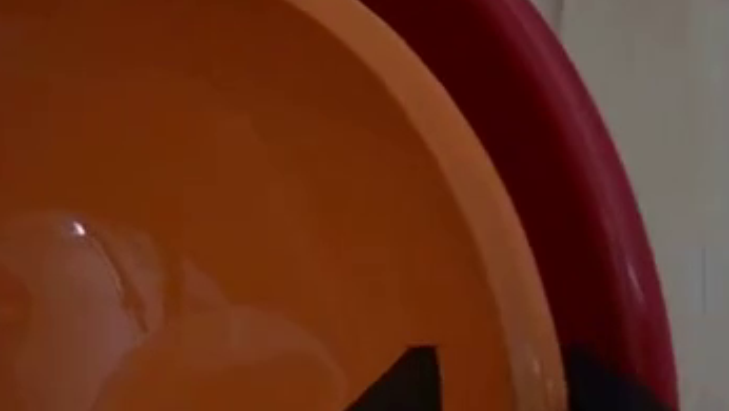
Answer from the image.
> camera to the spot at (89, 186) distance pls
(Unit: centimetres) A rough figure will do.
about 15cm
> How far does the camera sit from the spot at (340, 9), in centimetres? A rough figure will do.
about 10cm
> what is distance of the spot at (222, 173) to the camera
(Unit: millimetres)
about 137mm
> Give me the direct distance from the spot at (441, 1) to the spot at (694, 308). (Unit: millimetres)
about 122mm
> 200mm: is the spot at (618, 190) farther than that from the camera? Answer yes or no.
no
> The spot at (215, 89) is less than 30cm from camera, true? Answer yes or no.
yes
